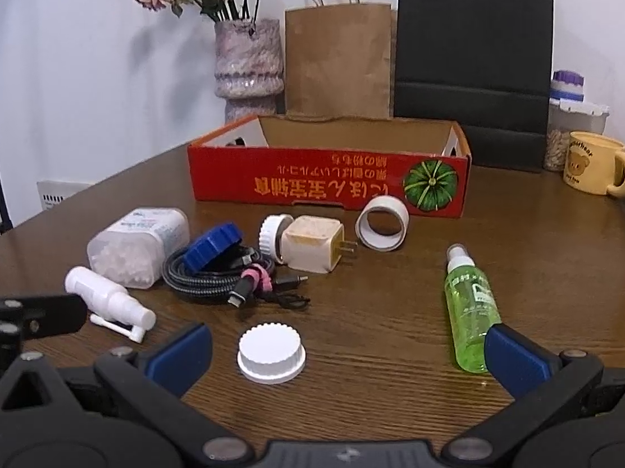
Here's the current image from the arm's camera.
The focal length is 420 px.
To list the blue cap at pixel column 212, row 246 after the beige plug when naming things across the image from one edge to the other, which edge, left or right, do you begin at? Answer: right
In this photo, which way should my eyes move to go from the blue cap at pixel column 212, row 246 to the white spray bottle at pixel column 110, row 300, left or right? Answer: left
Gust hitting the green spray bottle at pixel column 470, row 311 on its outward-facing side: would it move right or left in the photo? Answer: left
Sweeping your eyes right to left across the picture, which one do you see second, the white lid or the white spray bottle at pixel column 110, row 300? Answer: the white spray bottle
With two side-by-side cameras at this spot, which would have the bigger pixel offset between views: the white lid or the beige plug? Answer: the white lid
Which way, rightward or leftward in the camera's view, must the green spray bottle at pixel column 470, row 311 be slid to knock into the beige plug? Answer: leftward
